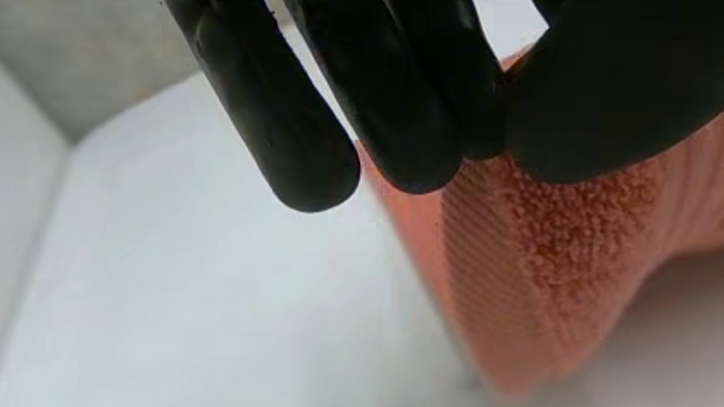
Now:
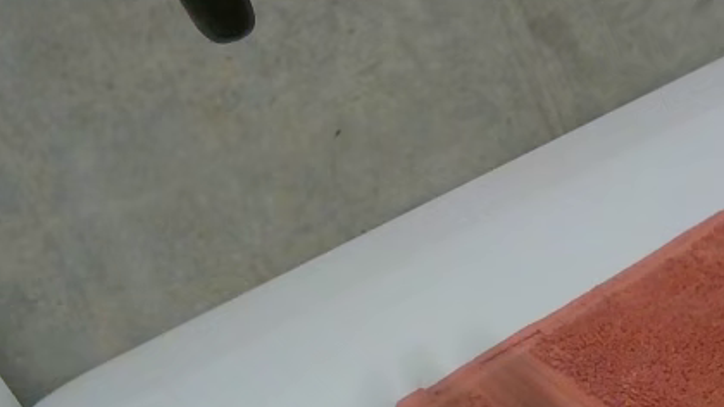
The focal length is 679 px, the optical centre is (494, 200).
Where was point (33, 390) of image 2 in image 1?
[74, 128]
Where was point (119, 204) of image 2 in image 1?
out of view
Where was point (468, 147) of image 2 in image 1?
out of view
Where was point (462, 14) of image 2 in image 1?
out of view
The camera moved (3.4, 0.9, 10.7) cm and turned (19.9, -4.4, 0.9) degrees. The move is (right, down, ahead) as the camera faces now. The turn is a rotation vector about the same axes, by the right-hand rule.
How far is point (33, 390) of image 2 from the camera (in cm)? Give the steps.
Same point in image 1: (74, 128)
Lens distortion: small
Corrected for the turn = (74, 128) rotated by (-19.9, 4.4, -0.9) degrees = (135, 372)
Disparity in x = 135 − 33 = 102 px
Pixels from centre = 135 − 494 = -359 px
Depth = (focal length × move right − pixels from centre × move ahead) / disparity = (679 × 3.4 − (-359) × 10.7) / 102 = (2308.6 − (-3841.3)) / 102 = 6149.9 / 102 = 60.3 cm
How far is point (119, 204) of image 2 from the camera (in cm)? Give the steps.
Same point in image 1: out of view, so can't triangulate
Depth by eye ≈ 60.5 cm
